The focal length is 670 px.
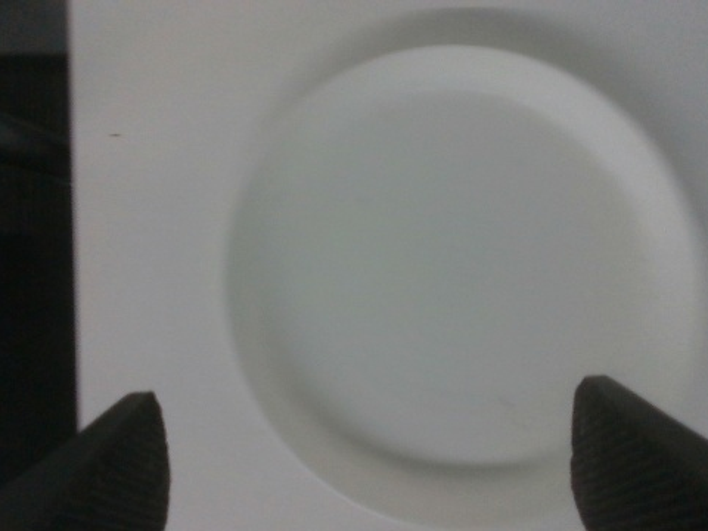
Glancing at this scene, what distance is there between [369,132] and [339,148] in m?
0.014

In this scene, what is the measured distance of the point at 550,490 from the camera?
266mm

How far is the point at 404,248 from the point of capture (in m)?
0.268

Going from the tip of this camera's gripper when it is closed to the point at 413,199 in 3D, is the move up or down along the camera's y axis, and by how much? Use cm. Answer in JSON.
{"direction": "up", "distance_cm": 5.6}

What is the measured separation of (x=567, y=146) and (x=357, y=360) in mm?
121

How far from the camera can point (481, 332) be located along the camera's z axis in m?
0.267

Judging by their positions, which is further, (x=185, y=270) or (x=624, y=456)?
(x=185, y=270)

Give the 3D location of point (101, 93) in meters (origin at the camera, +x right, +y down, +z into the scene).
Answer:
(-0.103, -0.070, 0.273)

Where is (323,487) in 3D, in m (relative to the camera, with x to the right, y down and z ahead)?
(-0.012, 0.091, 0.273)

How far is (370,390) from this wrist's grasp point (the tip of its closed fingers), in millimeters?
152

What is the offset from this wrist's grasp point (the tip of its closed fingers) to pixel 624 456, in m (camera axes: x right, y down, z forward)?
(0.035, -0.001, -0.020)

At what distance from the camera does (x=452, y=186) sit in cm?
26.8

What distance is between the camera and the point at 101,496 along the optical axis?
0.292ft

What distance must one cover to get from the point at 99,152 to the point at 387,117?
0.389 feet

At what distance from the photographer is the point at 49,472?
8.7 cm

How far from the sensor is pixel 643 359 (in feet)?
0.865

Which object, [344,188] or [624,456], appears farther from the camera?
[344,188]

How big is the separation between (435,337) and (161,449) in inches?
6.63

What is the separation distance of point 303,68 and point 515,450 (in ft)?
0.579

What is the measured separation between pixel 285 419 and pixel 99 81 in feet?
0.512

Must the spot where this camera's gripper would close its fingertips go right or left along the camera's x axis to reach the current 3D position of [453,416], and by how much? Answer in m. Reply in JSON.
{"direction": "right", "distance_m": 0.035}

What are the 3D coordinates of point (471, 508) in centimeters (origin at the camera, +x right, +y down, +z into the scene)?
(4.7, 9.7, 26.6)

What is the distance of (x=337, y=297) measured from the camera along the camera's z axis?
10.62 inches

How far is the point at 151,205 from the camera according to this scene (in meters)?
0.277
